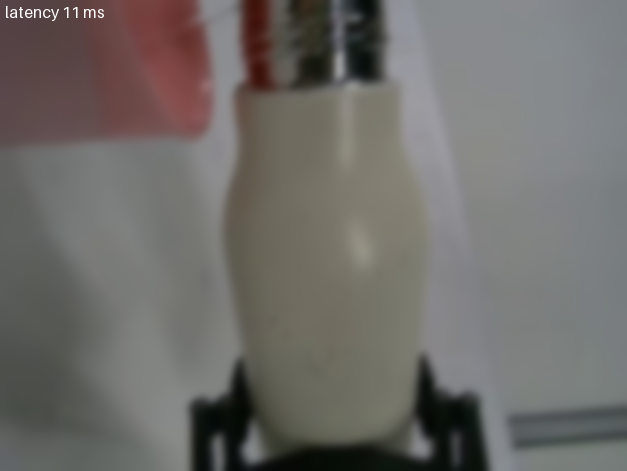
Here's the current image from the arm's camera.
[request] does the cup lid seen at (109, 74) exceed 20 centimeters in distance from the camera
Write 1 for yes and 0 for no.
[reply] 0
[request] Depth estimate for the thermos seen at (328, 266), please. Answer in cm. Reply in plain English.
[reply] Around 10.5 centimeters.
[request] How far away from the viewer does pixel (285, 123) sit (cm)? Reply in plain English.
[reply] Close to 9.7 centimeters.
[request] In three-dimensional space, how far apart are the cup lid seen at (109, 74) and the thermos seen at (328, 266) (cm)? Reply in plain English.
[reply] That's roughly 6.9 centimeters.
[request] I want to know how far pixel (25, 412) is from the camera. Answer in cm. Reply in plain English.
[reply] Roughly 14.2 centimeters from the viewpoint.
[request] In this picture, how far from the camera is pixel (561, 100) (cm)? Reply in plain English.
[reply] Approximately 64.0 centimeters.
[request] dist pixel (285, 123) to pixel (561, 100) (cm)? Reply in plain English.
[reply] 71.7 centimeters
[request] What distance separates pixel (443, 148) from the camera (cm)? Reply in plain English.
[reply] 59.4 centimeters or so.
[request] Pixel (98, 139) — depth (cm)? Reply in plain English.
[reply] It's 11.2 centimeters away.
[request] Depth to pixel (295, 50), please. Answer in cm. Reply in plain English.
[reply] Maybe 9.4 centimeters.
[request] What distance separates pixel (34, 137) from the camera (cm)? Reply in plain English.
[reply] About 10.8 centimeters.
